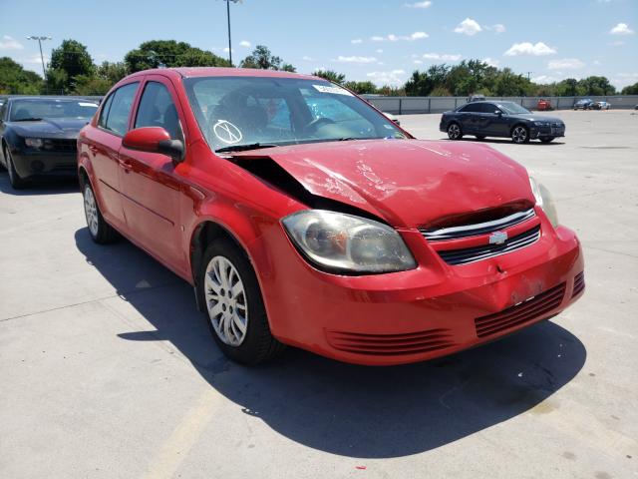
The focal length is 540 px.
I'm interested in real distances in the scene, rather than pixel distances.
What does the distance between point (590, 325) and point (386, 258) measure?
6.05ft

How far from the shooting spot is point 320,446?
2.24 meters

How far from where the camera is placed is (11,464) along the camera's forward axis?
2.16 meters

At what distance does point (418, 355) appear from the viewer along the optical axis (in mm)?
2258

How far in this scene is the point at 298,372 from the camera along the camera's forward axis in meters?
2.86

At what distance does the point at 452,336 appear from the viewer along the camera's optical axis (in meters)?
2.26

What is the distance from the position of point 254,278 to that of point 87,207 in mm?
3666

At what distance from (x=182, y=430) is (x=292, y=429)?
1.60 ft

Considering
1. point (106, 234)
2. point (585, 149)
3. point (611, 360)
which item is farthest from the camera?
point (585, 149)

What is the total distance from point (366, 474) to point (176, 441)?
32.5 inches

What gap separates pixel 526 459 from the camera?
6.97ft

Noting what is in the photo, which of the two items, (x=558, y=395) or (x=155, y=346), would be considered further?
(x=155, y=346)

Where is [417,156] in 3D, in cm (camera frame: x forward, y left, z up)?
(280, -51, 44)

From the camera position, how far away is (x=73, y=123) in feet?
28.9

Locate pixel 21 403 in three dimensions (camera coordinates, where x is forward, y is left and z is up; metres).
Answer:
(2.60, 1.45, -0.80)

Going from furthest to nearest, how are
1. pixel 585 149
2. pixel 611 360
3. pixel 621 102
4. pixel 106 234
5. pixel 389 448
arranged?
1. pixel 621 102
2. pixel 585 149
3. pixel 106 234
4. pixel 611 360
5. pixel 389 448

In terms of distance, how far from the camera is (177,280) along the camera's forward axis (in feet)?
14.2

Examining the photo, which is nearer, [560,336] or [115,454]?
[115,454]

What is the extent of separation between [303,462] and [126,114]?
10.9 feet

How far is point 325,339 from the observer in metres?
2.31

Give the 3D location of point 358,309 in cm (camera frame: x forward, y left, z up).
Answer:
(219, -16, -29)

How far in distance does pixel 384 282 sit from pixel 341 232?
284 mm

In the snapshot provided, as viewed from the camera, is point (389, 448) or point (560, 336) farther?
point (560, 336)
